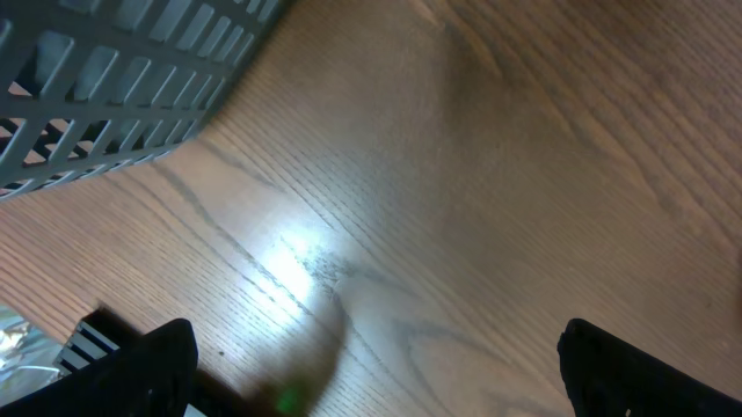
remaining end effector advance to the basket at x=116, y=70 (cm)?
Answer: 10.3 cm
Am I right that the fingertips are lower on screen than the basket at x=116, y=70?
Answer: yes
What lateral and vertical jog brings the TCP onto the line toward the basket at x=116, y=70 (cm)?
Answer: left 11.3 cm, up 5.5 cm
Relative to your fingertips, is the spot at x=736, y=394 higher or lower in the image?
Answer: lower
